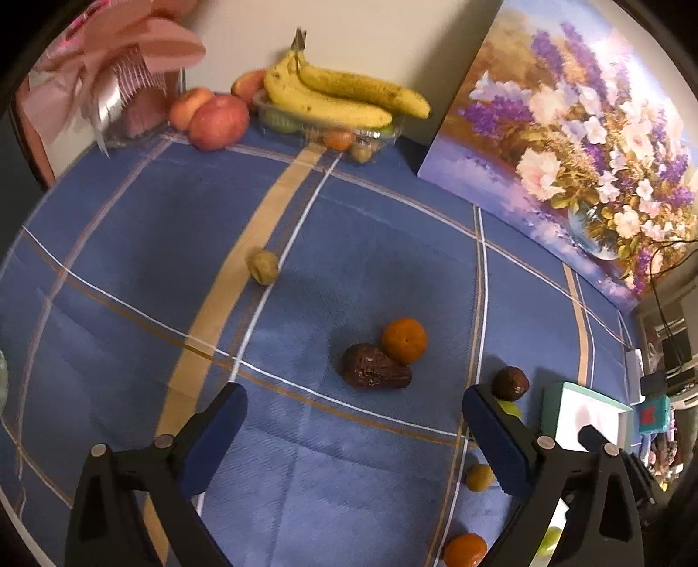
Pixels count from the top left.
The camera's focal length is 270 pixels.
- Which is closer: the peach at [221, 121], the wrinkled dark brown date at [367, 367]?
- The wrinkled dark brown date.
- How wide is the wrinkled dark brown date at [367, 367], for grasping purposes?
- 2.9 cm.
